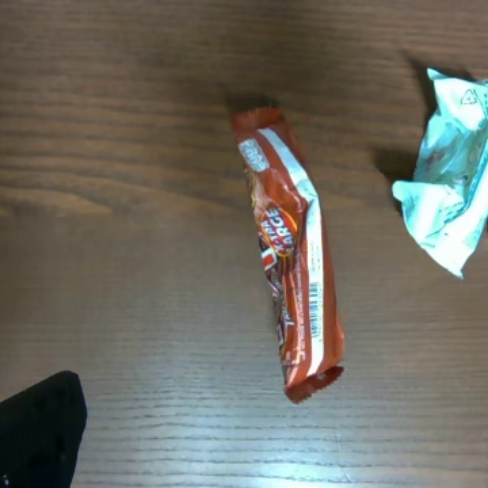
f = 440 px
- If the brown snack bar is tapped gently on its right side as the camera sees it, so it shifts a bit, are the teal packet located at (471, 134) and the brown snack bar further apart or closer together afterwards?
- further apart
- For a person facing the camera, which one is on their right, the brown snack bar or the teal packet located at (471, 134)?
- the brown snack bar
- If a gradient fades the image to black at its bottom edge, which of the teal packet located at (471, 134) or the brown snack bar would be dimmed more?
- the brown snack bar
